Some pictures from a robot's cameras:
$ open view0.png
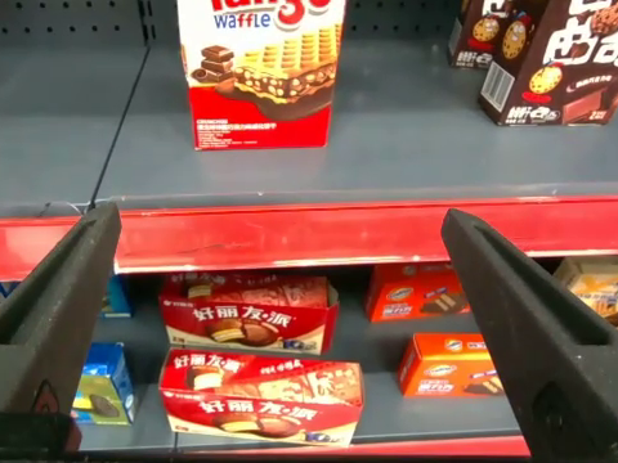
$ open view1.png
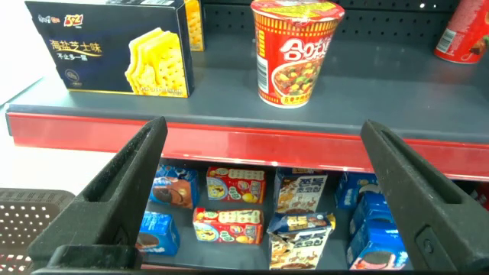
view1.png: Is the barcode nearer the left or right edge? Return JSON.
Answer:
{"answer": "right"}
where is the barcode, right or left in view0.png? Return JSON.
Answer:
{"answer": "right"}
